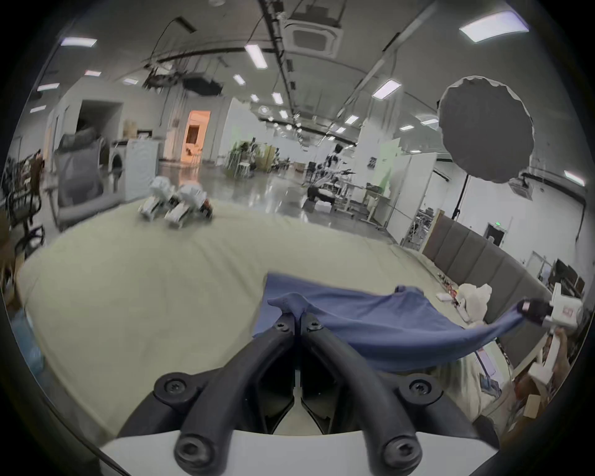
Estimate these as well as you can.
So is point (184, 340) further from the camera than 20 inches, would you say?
no
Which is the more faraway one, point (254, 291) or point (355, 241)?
point (355, 241)
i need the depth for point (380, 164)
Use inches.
~152.7 inches
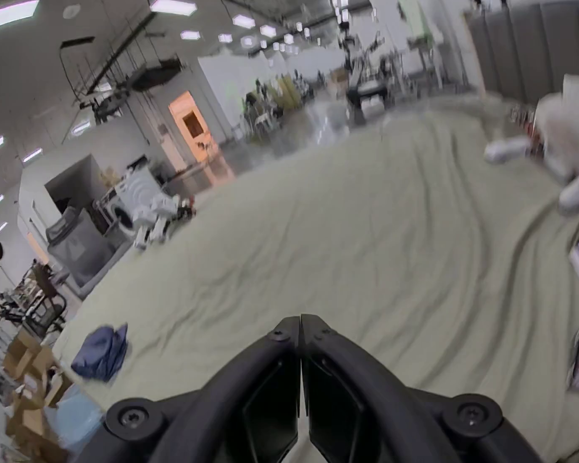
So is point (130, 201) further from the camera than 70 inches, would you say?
yes
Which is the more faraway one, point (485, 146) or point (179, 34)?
point (179, 34)
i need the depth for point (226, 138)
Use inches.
~285.6 inches
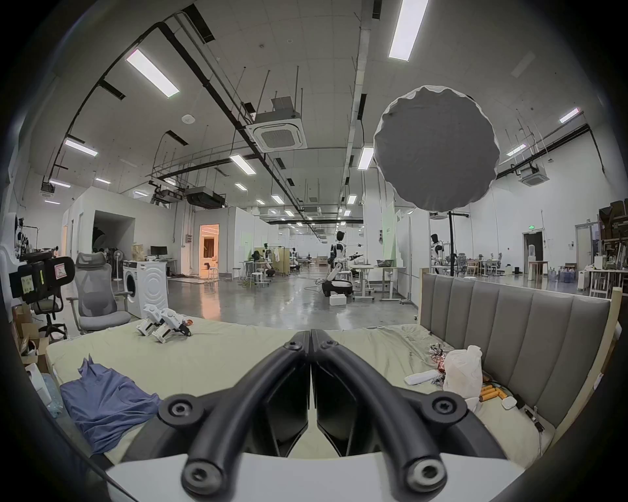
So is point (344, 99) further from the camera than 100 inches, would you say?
yes
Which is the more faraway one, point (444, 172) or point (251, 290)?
point (251, 290)
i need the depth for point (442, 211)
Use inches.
~42.8 inches
